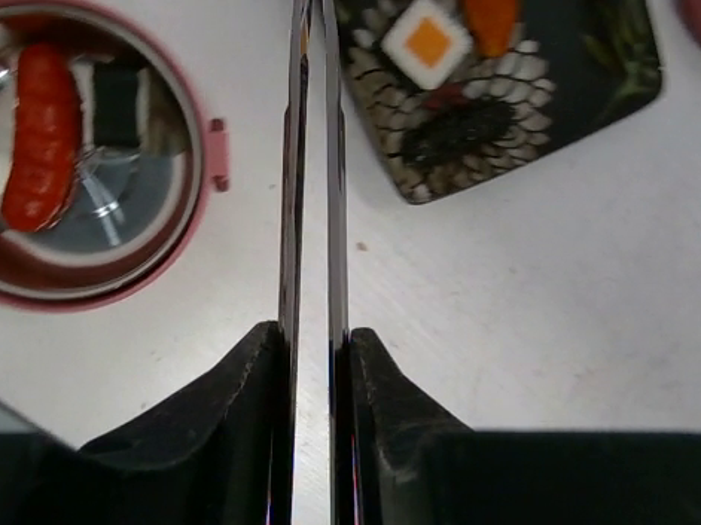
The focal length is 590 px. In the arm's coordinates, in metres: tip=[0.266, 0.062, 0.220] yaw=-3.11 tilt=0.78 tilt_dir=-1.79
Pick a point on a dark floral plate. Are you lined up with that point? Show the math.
Dark floral plate: pixel (581, 67)
Spot straight below the gripper: (247, 255)
Offset right in the picture ≈ 0.208 m
Offset up in the picture ≈ 0.117 m
Picture right, in the arm's axes = (cos(yaw), sin(yaw)) = (cos(-3.11), sin(-3.11)) = (-1.000, -0.032)
Picture up, in the arm's axes = (-sin(yaw), cos(yaw)) = (0.032, -1.000)
Move = offset right × picture right + offset up × picture up = 0.208 × (-1.000, -0.032) + 0.117 × (0.032, -1.000) = (-0.204, -0.124) m
Goal = tip + move = (0.266, 0.062) + (-0.204, -0.124) = (0.062, -0.062) m
Distance to move = √((-0.204)² + (-0.124)²) = 0.239 m
Lined up (within 0.02 m)? 0.239 ≥ 0.02, so no
